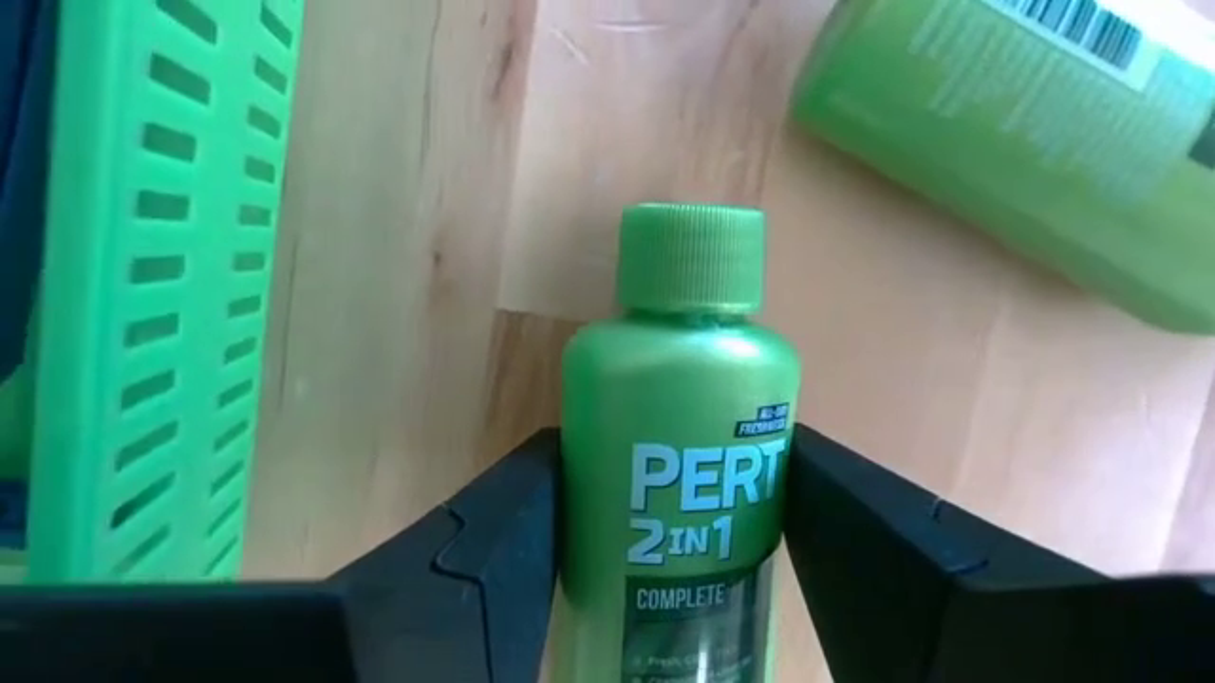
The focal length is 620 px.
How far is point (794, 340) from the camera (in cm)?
10.9
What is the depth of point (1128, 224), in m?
0.087
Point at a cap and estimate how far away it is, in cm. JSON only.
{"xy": [690, 268], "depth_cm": 8.5}
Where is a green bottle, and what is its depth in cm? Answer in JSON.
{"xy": [680, 380], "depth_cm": 8.2}
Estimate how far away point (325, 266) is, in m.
0.106
